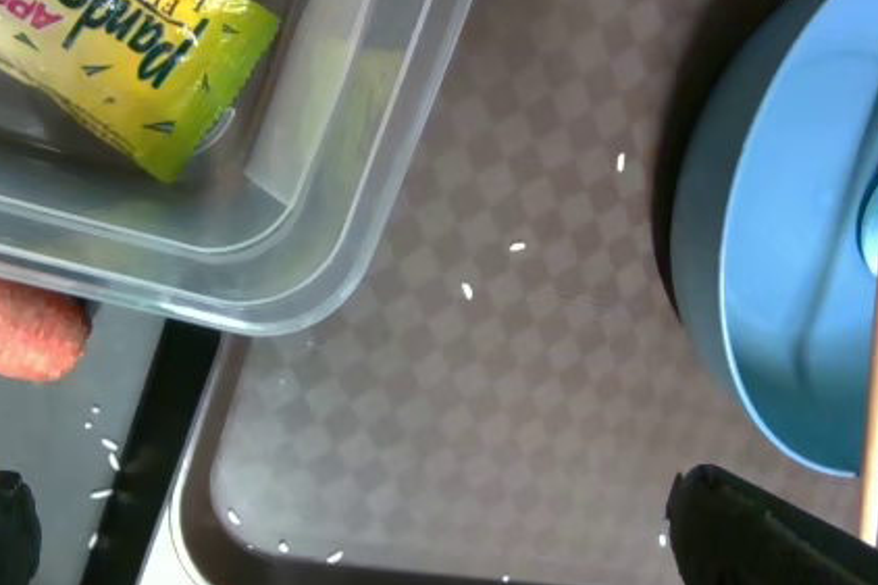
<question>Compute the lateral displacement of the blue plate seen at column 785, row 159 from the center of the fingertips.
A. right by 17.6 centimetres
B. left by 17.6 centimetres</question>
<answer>A</answer>
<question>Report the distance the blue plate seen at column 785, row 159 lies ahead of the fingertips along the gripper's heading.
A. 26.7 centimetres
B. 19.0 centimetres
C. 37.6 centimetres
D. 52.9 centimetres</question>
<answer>B</answer>
